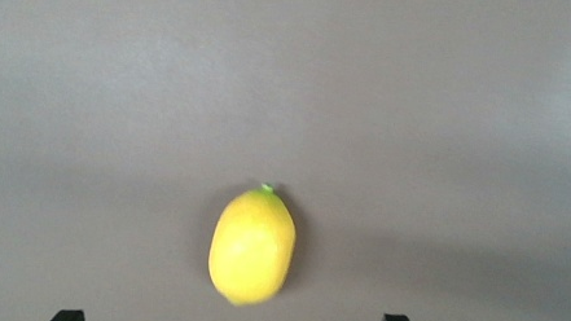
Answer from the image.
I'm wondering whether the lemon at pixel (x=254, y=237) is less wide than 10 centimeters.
Yes.
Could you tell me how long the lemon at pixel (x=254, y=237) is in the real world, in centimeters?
It comes to about 8.9 centimeters.
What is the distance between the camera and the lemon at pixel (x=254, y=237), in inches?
I'd estimate 13.8 inches.
